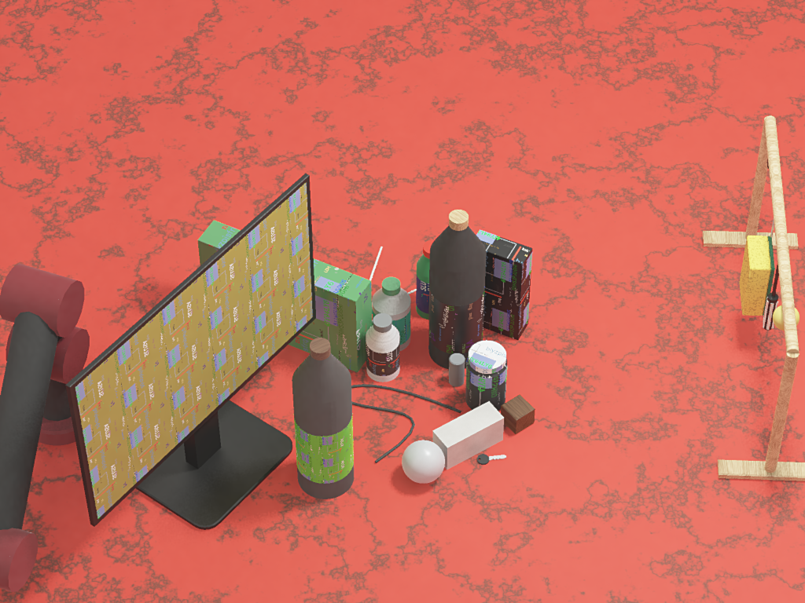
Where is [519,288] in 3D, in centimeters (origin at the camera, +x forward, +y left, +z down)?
(354.3, -18.6, -2.1)

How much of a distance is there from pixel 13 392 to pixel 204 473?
348mm

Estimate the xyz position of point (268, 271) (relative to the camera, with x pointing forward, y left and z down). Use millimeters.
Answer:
(3312, 200, -45)

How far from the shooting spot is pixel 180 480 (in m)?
3.430

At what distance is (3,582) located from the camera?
10.441 ft

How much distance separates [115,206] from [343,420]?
76.5 centimetres

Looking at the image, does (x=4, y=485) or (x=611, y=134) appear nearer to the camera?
(x=4, y=485)

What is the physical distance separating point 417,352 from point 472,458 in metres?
0.234

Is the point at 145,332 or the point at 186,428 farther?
the point at 186,428

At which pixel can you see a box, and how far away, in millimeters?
(506, 285), 3552 millimeters

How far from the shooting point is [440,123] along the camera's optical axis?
398.4cm

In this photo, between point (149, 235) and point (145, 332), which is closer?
point (145, 332)

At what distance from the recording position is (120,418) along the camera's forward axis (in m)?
3.155

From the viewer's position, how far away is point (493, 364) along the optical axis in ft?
11.318

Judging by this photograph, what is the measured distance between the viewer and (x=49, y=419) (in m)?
3.478

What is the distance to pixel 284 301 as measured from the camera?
3.401 m

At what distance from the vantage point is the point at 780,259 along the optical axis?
3357 millimetres

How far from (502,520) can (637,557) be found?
214mm

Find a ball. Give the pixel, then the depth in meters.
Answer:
(423, 462), 3.391 meters
